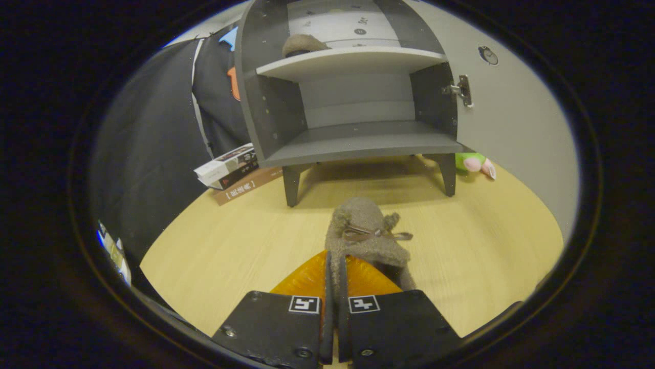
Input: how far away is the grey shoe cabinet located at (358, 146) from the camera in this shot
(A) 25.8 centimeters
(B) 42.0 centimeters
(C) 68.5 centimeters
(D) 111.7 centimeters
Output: (A) 25.8 centimeters
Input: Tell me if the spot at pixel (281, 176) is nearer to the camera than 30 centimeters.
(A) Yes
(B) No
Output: (B) No
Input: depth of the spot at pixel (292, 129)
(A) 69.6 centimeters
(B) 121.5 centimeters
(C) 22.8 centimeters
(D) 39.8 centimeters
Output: (D) 39.8 centimeters
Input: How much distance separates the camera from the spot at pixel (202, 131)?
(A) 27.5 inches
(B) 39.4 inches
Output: (A) 27.5 inches
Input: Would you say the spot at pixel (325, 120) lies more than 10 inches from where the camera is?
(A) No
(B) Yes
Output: (B) Yes
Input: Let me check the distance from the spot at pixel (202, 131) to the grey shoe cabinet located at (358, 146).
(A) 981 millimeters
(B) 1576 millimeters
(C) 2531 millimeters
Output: (A) 981 millimeters
